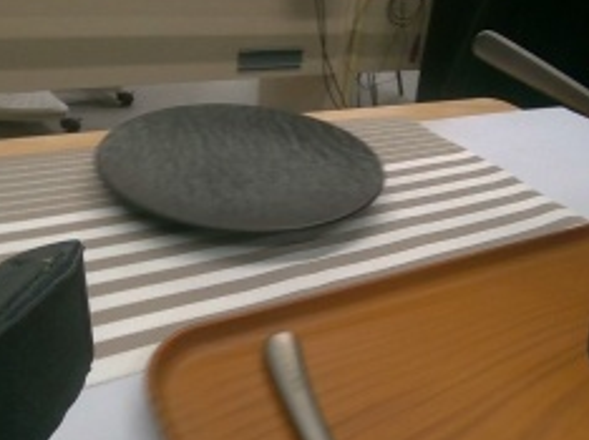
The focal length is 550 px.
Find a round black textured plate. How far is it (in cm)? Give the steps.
Position in the image: (247, 169)
Endpoints: (96, 167), (381, 167)
Size in pixels = 381 - 96 = 285 px
Actual size: about 20.3 cm
Depth = focal length * actual size / size in pixels = 550 * 20.3 / 285 = 39.2 cm
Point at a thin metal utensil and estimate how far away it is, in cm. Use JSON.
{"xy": [285, 360], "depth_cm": 25.0}
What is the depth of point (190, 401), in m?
0.23
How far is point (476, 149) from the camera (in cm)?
52.1
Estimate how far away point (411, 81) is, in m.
1.89
